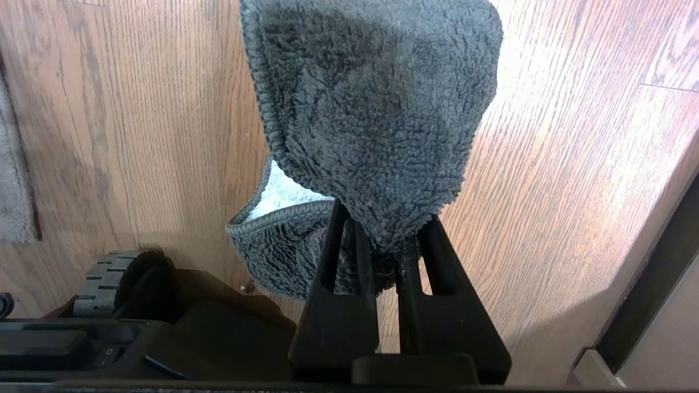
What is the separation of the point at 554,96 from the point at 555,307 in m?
0.306

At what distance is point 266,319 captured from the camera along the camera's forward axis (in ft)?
1.732

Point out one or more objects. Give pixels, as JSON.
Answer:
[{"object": "dark grey-green cloth", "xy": [376, 109]}]

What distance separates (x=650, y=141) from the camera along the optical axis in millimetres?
419

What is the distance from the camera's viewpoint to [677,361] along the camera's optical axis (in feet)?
1.380

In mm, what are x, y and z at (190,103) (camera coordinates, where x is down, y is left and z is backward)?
(-111, 191, -416)

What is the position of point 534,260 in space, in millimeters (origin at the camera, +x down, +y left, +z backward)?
(89, -254, -484)

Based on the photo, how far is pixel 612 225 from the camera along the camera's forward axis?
0.461m

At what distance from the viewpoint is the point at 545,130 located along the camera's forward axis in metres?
0.418

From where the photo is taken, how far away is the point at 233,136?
0.430 meters

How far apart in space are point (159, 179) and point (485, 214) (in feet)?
1.405

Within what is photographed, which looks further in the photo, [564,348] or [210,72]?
[564,348]

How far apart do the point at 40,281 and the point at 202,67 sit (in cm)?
42.7

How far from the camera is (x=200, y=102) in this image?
415 millimetres

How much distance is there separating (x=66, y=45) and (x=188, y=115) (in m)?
0.150

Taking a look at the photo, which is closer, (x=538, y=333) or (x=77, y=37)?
(x=77, y=37)

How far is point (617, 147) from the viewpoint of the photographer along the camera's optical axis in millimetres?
422
